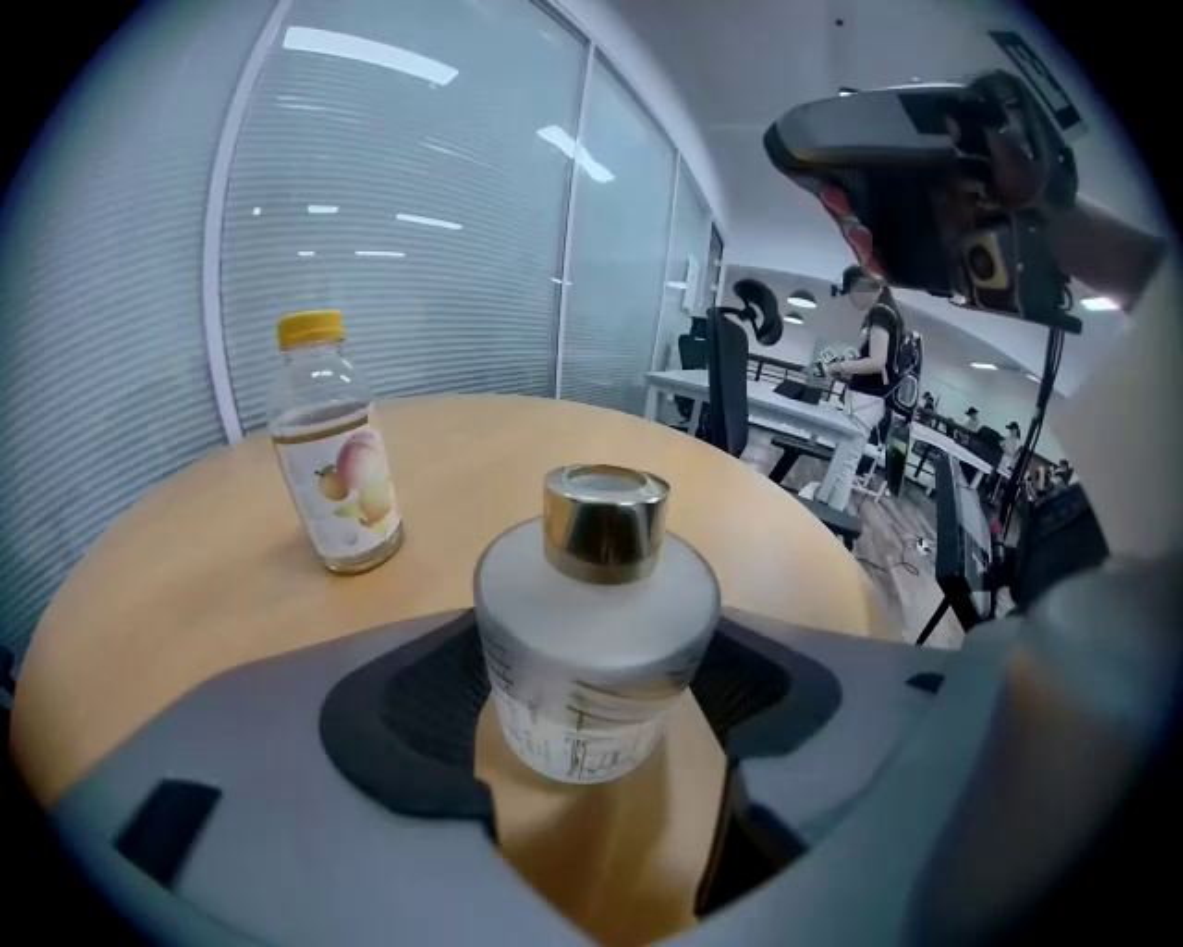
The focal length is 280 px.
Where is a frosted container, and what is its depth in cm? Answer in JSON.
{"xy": [596, 648], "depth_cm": 4.9}
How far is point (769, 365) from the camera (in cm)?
358.9
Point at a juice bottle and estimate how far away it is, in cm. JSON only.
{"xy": [335, 463], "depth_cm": 12.9}
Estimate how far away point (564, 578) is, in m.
0.062
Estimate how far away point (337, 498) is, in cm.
13.5
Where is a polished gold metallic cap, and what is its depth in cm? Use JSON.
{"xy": [607, 516], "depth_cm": 5.2}
